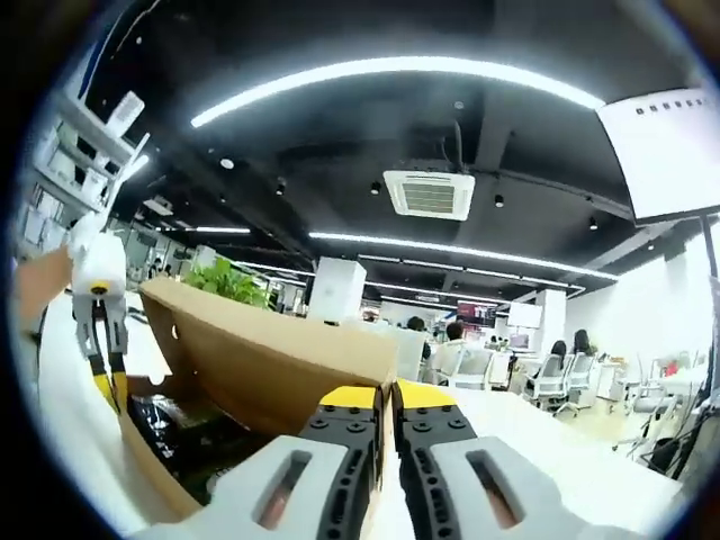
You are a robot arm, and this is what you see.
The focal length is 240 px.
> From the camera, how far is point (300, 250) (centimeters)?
502 cm.
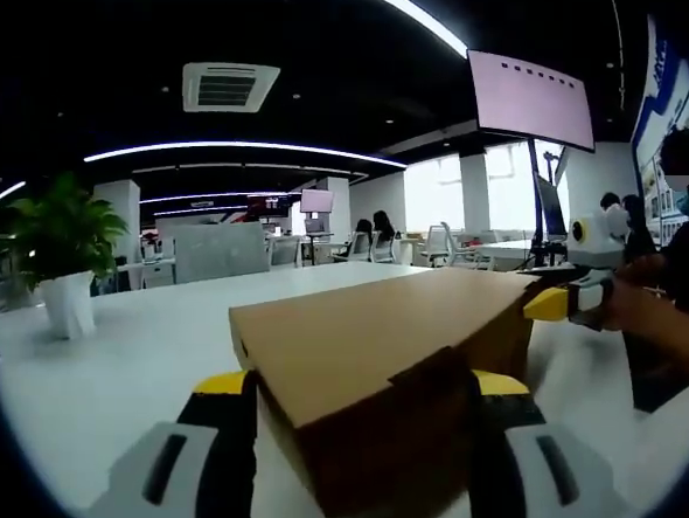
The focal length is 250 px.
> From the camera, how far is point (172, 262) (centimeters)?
242 cm.
